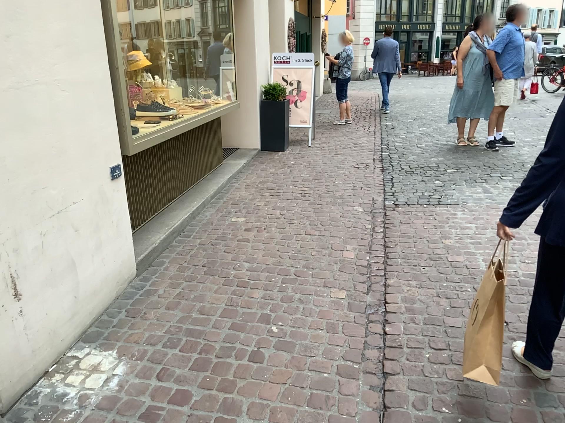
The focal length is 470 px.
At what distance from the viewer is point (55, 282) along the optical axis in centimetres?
222

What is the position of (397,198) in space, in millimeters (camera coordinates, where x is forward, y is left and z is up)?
(4504, -1147, 129)

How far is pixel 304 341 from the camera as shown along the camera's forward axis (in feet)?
7.89

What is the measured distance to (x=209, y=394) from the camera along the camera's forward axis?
6.72ft

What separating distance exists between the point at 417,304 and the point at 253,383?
112 centimetres

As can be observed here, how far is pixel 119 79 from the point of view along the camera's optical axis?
276 cm

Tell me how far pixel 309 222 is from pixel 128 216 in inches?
63.5

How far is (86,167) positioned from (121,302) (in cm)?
84

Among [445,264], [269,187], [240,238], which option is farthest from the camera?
[269,187]

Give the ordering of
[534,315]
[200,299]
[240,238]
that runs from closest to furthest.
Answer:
1. [534,315]
2. [200,299]
3. [240,238]

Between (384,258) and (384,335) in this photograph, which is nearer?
(384,335)

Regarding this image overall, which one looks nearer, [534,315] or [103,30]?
[534,315]

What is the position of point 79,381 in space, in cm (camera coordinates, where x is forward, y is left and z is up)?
(213, 90, -77)

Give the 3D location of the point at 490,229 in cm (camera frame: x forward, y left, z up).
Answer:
(369, -167, -14)

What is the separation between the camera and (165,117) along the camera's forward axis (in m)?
3.92

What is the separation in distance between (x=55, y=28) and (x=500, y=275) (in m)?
2.18

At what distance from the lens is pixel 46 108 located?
2.11 m

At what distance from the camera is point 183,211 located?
13.1 ft

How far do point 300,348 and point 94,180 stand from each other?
141 centimetres

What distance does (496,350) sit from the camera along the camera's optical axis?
1724mm

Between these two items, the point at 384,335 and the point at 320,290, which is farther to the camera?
the point at 320,290

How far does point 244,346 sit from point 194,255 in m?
1.14

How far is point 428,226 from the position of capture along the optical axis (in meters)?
3.81
